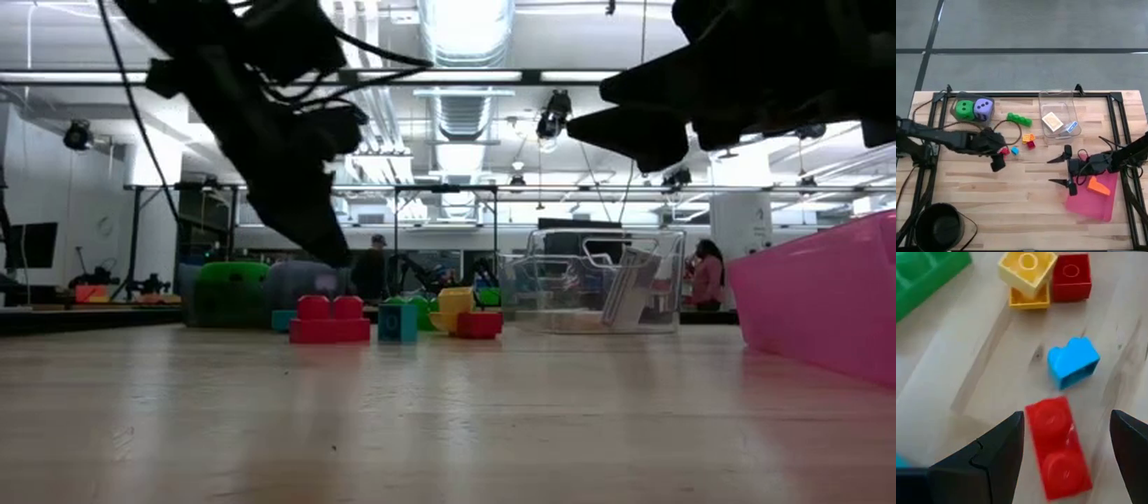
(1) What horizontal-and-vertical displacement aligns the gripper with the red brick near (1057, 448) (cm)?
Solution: left: 0.5 centimetres / down: 3.0 centimetres
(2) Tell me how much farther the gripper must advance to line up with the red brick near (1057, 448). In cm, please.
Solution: 1.8 centimetres
